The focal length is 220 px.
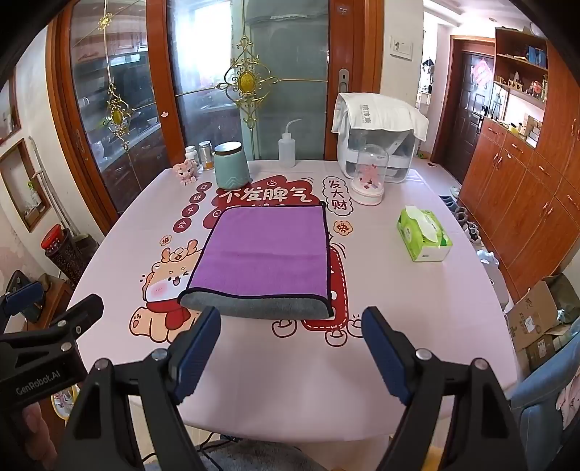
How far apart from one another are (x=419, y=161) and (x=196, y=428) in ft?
11.63

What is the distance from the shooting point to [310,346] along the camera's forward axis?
0.35 meters

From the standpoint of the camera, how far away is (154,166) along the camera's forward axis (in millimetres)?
917

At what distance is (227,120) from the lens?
75.6 cm

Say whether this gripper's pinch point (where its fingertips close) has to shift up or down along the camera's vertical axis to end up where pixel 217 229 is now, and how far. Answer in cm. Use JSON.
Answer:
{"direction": "up", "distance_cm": 8.7}

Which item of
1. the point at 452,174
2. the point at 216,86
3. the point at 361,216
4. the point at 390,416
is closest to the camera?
the point at 390,416

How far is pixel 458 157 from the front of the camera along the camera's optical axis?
2222 millimetres

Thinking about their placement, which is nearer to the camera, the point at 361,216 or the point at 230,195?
the point at 361,216

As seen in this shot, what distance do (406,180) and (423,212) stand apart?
31.4 centimetres

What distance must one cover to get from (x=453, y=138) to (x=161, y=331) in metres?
3.62

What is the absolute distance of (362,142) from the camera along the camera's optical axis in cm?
63.1

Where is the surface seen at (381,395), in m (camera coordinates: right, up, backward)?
(0.148, -0.239, -0.281)

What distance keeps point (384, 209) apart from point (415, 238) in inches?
7.32

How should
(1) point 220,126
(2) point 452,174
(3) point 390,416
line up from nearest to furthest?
1. (3) point 390,416
2. (1) point 220,126
3. (2) point 452,174

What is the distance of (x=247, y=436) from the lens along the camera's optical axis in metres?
0.24

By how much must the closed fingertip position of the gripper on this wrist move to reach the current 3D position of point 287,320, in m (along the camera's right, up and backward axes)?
(-0.008, -0.091, -0.255)

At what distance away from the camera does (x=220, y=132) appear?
0.80 metres

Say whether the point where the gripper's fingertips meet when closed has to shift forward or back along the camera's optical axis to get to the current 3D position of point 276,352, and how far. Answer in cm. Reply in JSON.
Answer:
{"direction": "forward", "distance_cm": 21.5}

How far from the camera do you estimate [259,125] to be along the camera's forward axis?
0.79 metres

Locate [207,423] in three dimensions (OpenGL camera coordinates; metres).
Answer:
(-0.131, -0.276, -0.251)

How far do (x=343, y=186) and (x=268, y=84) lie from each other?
47.8cm

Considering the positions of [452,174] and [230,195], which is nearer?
[230,195]

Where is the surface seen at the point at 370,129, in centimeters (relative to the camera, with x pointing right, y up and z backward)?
(23.4, 35.3, -55.4)

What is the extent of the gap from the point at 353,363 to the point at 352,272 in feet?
0.63

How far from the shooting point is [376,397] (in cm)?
28.0

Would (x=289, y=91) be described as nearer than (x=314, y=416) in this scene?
No

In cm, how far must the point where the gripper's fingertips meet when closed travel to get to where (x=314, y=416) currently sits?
26.1
